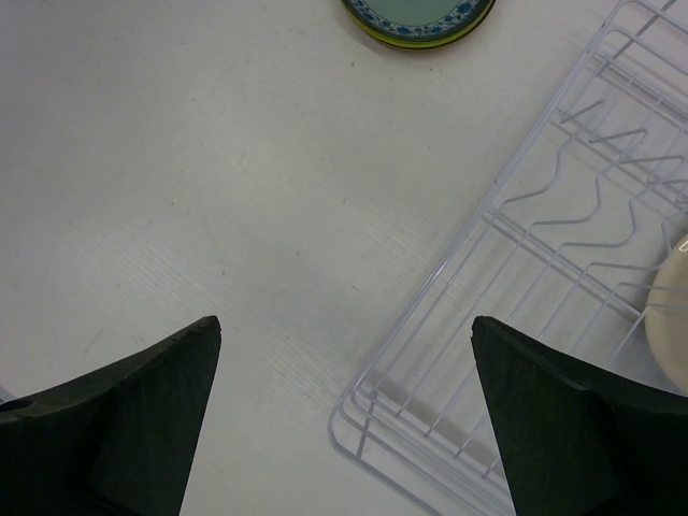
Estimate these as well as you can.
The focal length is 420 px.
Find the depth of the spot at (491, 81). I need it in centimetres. ~38.9 cm
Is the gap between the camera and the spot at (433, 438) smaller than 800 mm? Yep
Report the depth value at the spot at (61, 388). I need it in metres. ~0.083 m
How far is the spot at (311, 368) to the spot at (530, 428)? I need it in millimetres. ~298 mm
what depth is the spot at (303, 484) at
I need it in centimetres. ~38.0 cm
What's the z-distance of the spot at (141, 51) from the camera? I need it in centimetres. ~40.2 cm
